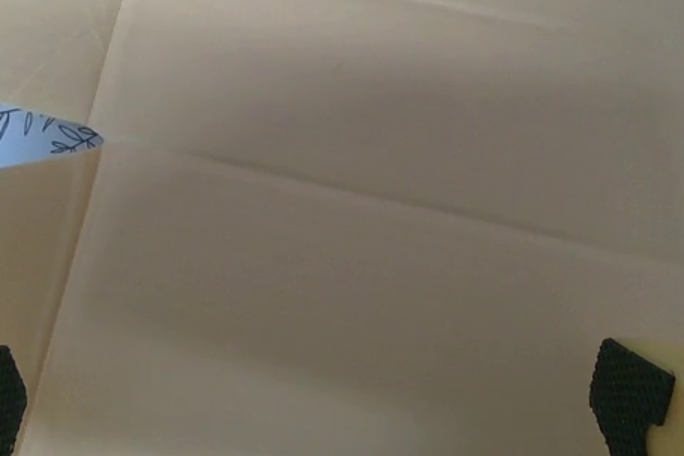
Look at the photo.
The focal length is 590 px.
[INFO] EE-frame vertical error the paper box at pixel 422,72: Up 3.6cm.
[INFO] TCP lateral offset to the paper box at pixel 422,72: Right 2.3cm.
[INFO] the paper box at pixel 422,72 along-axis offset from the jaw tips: 4.1cm.
